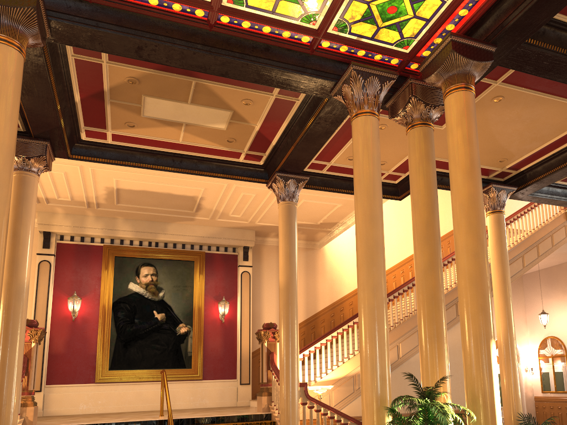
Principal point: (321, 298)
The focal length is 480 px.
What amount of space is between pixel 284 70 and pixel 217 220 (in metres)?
6.95

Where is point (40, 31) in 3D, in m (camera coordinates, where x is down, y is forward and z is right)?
(-2.70, 4.86, -2.87)

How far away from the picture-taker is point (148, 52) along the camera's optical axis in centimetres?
556

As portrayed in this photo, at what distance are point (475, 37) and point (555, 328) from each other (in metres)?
12.8

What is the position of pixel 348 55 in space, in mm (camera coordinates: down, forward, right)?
(-3112, 6158, 297)

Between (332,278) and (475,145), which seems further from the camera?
(332,278)

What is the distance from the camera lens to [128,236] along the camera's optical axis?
12150 millimetres

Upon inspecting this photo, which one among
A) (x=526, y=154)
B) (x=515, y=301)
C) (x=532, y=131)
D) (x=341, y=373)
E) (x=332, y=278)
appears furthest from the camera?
(x=515, y=301)

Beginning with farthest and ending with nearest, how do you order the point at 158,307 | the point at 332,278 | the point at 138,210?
the point at 332,278 → the point at 158,307 → the point at 138,210

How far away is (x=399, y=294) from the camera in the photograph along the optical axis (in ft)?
36.3

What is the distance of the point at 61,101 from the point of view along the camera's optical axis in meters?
6.67

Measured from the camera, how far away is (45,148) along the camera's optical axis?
7.39 m

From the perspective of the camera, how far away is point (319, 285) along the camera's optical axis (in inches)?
573

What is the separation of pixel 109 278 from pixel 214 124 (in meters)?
6.10

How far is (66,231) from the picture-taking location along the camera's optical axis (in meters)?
11.6

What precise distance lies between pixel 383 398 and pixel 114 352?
342 inches

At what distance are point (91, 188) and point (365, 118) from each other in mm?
6941

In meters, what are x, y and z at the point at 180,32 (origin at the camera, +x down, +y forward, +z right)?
(-3.03, 5.49, -1.65)

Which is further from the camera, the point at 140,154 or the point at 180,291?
the point at 180,291

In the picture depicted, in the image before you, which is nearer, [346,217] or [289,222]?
[289,222]

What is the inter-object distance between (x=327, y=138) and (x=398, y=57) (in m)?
1.82

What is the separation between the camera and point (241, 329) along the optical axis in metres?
13.1

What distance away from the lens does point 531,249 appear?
12.9 metres
